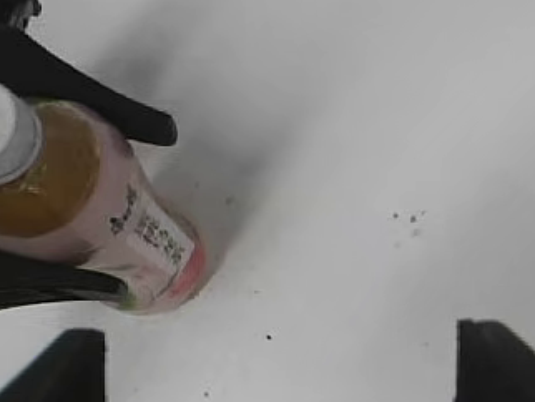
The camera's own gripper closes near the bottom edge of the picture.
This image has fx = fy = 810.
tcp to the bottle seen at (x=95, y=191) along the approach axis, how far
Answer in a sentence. Counting only the direction the gripper points, the bottle seen at (x=95, y=191) is ahead of the jaw tips by 16.3 centimeters.
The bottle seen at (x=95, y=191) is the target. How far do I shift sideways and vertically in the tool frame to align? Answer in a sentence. Aligning the claw with the bottle seen at (x=95, y=191) in gripper coordinates takes 6.2 centimeters left and 3.5 centimeters down.
